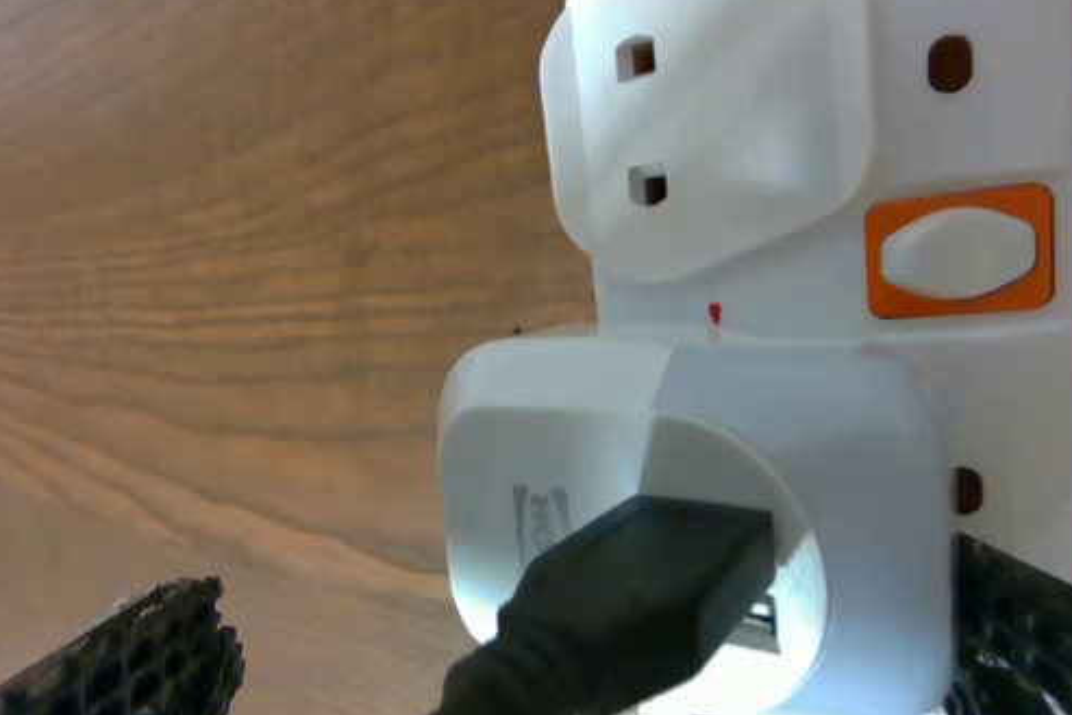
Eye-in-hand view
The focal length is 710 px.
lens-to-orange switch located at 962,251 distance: 88 millimetres
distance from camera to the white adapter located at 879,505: 70 millimetres
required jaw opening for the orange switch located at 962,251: 15 millimetres
